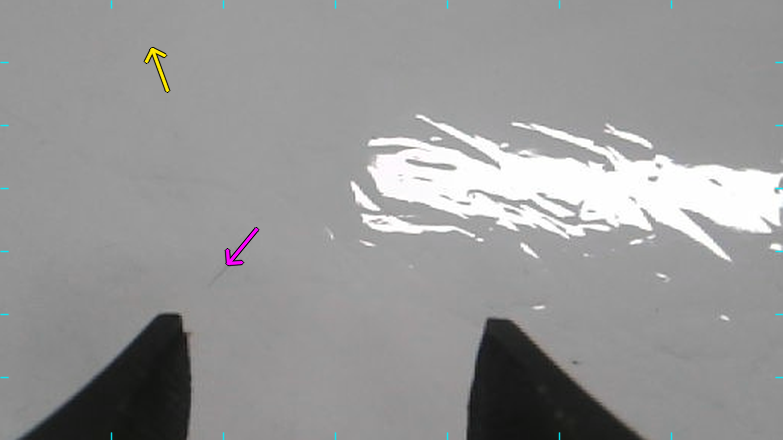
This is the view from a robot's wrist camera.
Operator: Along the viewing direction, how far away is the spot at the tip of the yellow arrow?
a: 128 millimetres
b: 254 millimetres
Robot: b
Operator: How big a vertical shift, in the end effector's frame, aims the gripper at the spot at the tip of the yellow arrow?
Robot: Up 17 millimetres.
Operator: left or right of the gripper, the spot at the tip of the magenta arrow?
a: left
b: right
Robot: a
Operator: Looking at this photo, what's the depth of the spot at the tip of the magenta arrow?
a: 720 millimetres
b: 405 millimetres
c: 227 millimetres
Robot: c
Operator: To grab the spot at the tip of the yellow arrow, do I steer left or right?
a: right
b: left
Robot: b
